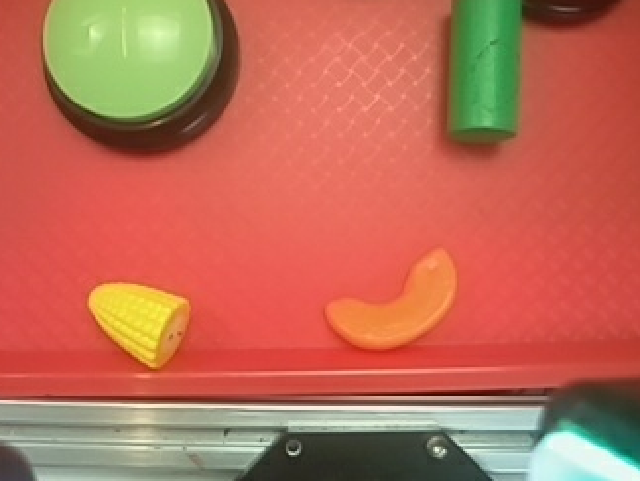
> Has the spot at (x=113, y=474) got more than 60 cm of space between it and the camera? Answer in JSON.
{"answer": false}
> Has the spot at (x=121, y=89) got more than 58 cm of space between it and the camera? Answer in JSON.
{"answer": false}
> Has the spot at (x=621, y=188) got more than 13 cm of space between it and the camera? Answer in JSON.
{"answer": true}
